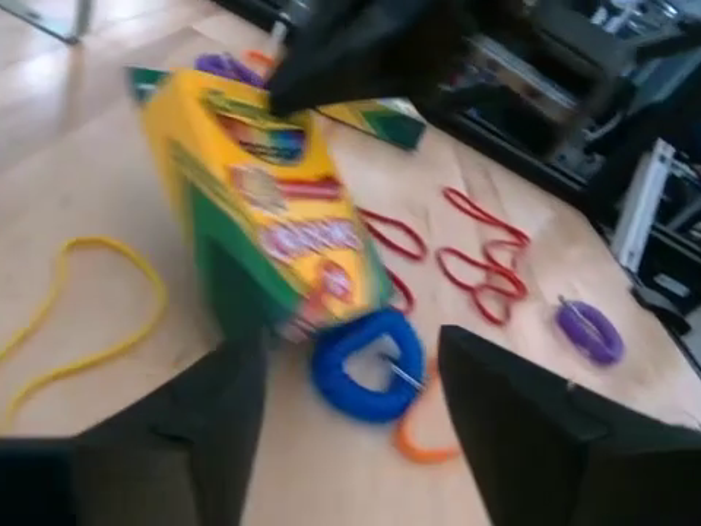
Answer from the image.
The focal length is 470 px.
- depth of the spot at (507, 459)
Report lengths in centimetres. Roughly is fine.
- 8 centimetres
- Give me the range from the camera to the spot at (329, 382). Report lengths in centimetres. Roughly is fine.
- 17 centimetres
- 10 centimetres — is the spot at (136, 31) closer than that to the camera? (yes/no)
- no
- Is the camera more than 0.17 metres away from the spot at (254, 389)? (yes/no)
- no
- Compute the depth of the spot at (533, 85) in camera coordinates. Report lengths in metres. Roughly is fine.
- 0.18 metres
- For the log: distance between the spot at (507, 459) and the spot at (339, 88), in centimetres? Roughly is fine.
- 16 centimetres
